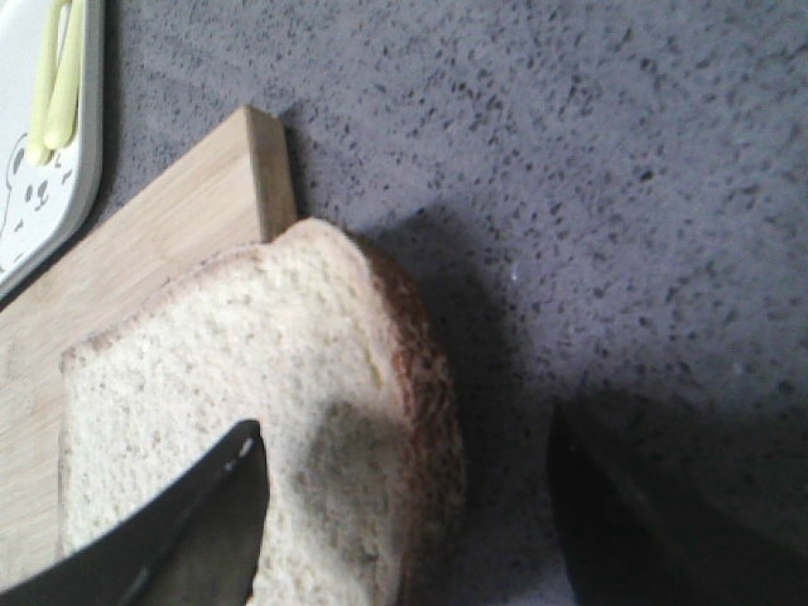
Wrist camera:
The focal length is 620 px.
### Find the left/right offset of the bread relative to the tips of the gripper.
left: 2.6 centimeters

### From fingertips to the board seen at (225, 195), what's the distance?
12.0 centimeters

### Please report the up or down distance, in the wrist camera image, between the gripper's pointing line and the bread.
up: 1.2 centimeters

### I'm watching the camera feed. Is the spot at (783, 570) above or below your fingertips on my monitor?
below

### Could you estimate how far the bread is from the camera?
14.0 centimeters

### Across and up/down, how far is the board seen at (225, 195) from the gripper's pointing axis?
left: 6.0 centimeters; up: 2.9 centimeters

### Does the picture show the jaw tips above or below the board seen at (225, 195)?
below

